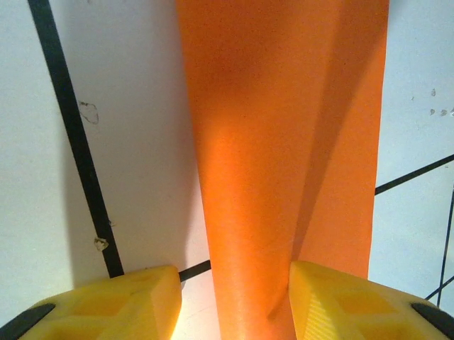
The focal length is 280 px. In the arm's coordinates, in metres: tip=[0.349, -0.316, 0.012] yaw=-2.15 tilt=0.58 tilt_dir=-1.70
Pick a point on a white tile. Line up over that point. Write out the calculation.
White tile: pixel (197, 324)
Going straight down, the gripper lands at: (229, 273)
Gap right in the image ≈ -0.009 m
Gap up in the image ≈ -0.021 m
Image right, in the arm's axes = (cos(yaw), sin(yaw)) = (cos(-2.15), sin(-2.15)) = (-0.547, -0.837)
Image up, in the arm's axes = (-sin(yaw), cos(yaw)) = (0.837, -0.547)
Move = gap right × image right + gap up × image up = -0.009 × (-0.547, -0.837) + (-0.021) × (0.837, -0.547) = (-0.013, 0.019) m
New position = tip + move = (0.349, -0.316) + (-0.013, 0.019) = (0.336, -0.297) m
Length of the move = √((-0.013)² + 0.019²) = 0.023 m
Lined up to begin with (within 0.02 m)? 0.023 ≥ 0.02, so no
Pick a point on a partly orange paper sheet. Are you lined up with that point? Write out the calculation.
Partly orange paper sheet: pixel (284, 74)
Going straight down, the gripper lands at: (229, 273)
Gap right in the image ≈ 0.019 m
Gap up in the image ≈ 0.064 m
Image right, in the arm's axes = (cos(yaw), sin(yaw)) = (cos(-2.15), sin(-2.15)) = (-0.547, -0.837)
Image up, in the arm's axes = (-sin(yaw), cos(yaw)) = (0.837, -0.547)
Move = gap right × image right + gap up × image up = 0.019 × (-0.547, -0.837) + 0.064 × (0.837, -0.547) = (0.043, -0.051) m
New position = tip + move = (0.349, -0.316) + (0.043, -0.051) = (0.392, -0.367) m
Length of the move = √(0.043² + (-0.051)²) = 0.067 m
Lined up (within 0.02 m)? 0.067 ≥ 0.02, so no
